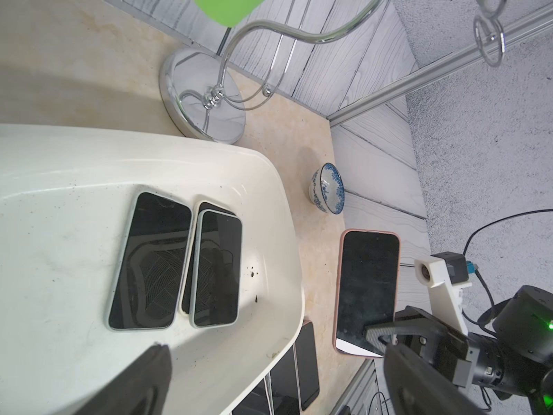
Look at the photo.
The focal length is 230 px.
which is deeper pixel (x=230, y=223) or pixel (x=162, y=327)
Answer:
pixel (x=230, y=223)
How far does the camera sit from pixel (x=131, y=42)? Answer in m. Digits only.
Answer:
0.301
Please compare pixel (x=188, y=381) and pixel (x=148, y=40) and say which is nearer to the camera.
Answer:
pixel (x=188, y=381)
